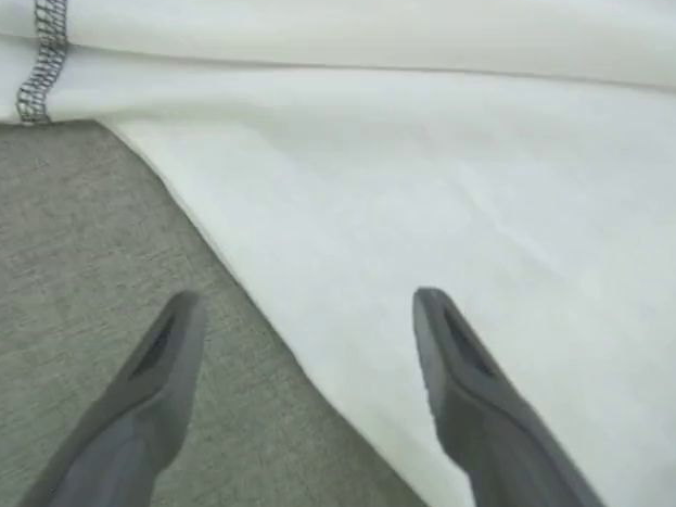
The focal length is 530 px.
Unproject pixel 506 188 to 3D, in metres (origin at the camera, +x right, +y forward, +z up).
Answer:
(0.052, 0.174, 0.021)

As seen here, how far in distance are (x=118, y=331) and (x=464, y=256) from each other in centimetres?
10.1

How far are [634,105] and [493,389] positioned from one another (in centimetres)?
15.2

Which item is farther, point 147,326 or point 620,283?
point 620,283

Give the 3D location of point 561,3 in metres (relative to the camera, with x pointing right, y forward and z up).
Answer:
(0.075, 0.189, 0.085)

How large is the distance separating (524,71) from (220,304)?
5.07 inches

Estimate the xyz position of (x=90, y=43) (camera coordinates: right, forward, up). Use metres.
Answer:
(-0.070, 0.145, 0.059)

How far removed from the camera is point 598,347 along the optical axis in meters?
0.163

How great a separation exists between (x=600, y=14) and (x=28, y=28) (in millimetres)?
184

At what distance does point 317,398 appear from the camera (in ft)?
0.463

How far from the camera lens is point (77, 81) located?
0.468 ft

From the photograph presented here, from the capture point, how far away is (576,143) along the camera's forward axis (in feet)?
0.604

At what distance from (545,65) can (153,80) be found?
0.423 feet

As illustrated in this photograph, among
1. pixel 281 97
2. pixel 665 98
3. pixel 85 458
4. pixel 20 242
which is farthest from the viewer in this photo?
pixel 665 98

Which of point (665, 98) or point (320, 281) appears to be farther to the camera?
point (665, 98)

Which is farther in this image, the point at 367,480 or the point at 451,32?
the point at 451,32

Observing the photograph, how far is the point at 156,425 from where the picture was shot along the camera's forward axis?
0.079 metres

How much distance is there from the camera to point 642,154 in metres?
0.189

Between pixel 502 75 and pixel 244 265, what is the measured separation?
0.363 feet

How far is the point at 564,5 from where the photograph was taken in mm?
189

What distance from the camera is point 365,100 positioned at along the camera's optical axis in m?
0.166

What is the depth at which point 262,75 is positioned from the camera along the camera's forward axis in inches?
6.33

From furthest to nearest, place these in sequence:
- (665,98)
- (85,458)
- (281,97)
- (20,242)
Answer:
(665,98), (281,97), (20,242), (85,458)
